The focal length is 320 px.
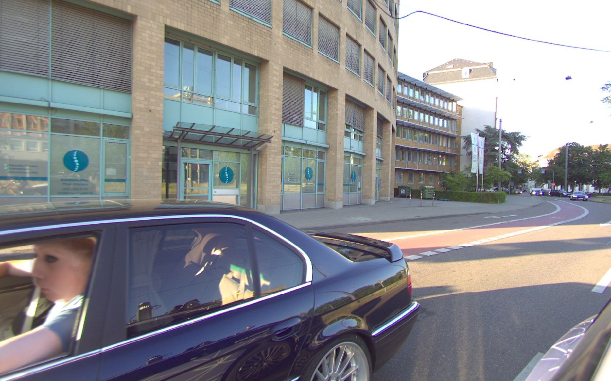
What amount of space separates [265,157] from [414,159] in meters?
38.1

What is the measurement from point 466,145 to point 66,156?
55339 mm

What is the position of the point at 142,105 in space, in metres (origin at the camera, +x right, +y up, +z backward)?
(-5.58, 2.80, -11.05)

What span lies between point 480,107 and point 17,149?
6454cm

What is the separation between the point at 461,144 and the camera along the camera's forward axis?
195ft

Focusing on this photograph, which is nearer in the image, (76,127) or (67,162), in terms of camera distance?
(67,162)

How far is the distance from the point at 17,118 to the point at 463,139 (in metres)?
62.8

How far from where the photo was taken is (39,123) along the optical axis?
1178 cm

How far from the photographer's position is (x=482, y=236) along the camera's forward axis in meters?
10.6

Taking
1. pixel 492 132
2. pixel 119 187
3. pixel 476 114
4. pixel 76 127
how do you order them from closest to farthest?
pixel 119 187 < pixel 76 127 < pixel 492 132 < pixel 476 114

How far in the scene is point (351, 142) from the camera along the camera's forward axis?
2189 centimetres

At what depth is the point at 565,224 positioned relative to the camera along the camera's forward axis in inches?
591

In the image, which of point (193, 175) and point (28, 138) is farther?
point (193, 175)

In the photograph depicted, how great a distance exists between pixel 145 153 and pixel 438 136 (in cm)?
5037

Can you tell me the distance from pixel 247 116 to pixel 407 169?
37.0m

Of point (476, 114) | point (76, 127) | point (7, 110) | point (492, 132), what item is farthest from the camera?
point (476, 114)

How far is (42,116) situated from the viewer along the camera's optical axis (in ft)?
32.6

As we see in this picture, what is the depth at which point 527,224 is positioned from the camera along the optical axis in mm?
14637

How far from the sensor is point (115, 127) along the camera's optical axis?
1224 centimetres

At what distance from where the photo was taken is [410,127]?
48.5 metres

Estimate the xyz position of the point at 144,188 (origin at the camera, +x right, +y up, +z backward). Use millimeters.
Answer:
(-5582, 81, -11182)

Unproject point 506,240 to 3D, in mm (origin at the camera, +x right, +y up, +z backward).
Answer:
(6030, -1444, -9854)

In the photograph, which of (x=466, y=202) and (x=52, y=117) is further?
(x=466, y=202)
